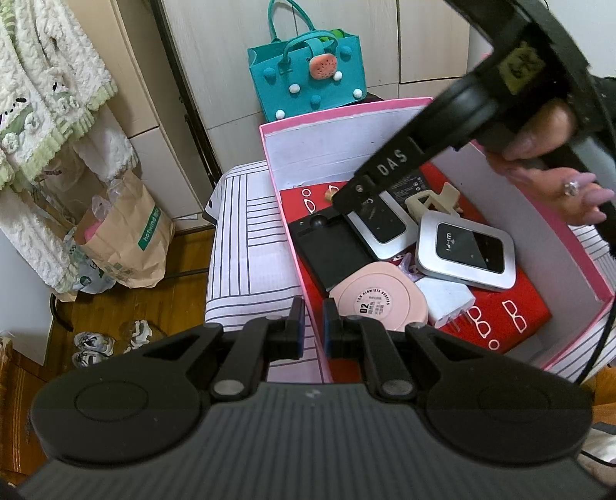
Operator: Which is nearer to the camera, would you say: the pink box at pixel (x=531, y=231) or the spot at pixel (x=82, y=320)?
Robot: The pink box at pixel (x=531, y=231).
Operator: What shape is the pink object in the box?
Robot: Round, like a disc
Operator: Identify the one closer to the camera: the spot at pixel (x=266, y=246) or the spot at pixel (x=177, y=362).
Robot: The spot at pixel (x=177, y=362).
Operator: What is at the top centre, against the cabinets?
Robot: A teal handbag
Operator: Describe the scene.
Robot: An open white box with a pink rim sits on a striped cloth, holding several small devices and a red item printed with glasses outlines. A hand holds a black gripper device over it, and black gripper jaws show at the bottom. Behind are a teal bag by pale cabinets, a paper bag, shoes on a wooden floor and fluffy white clothing hanging at the left.
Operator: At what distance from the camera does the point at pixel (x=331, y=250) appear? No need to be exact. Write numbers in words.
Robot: Twenty-seven centimetres.
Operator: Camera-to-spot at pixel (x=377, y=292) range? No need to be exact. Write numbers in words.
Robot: Twenty-two centimetres.
